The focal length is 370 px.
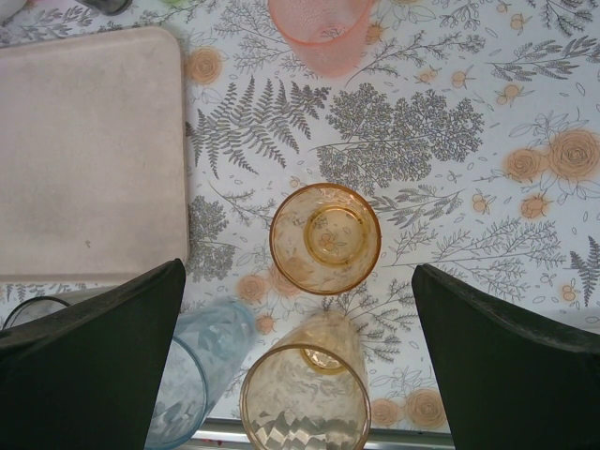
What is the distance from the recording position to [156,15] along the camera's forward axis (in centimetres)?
39.7

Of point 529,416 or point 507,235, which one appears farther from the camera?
point 507,235

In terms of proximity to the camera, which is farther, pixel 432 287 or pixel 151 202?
pixel 151 202

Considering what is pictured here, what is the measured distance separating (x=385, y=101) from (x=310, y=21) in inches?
4.08

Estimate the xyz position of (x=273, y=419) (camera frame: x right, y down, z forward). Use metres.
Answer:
(-0.019, 0.131, 0.244)

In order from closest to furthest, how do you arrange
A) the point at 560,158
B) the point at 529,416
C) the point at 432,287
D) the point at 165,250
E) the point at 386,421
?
the point at 529,416 < the point at 432,287 < the point at 560,158 < the point at 386,421 < the point at 165,250

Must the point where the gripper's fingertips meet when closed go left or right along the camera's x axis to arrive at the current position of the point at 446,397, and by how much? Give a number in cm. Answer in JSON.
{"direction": "right", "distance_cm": 4.7}

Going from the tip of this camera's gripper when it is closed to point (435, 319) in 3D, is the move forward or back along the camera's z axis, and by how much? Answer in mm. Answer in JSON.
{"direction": "back", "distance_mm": 25}

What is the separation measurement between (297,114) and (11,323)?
295 millimetres

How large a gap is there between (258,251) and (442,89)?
0.236 m

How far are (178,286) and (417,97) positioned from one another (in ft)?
0.964

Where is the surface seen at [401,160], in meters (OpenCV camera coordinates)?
(0.095, -0.059, 0.349)

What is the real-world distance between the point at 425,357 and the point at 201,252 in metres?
0.246

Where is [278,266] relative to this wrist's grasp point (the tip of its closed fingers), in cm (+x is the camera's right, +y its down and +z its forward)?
(-1.6, 1.3, 12.9)

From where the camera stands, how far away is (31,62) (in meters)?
0.424

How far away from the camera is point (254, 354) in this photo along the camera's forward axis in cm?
37.8

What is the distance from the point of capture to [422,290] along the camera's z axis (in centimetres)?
13.8

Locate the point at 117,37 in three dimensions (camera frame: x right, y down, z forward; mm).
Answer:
(-201, -204, 399)

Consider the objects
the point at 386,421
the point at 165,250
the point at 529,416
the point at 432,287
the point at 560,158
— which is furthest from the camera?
the point at 165,250

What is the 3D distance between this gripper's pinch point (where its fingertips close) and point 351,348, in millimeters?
139

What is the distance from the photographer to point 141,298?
0.361ft

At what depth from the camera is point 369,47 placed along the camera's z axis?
1.163ft

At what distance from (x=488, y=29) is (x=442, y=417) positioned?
0.362 meters

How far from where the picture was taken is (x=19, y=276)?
16.89 inches

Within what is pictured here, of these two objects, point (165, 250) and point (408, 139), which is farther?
point (165, 250)

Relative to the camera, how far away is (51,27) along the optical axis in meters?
0.423

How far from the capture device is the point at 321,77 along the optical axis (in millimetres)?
363
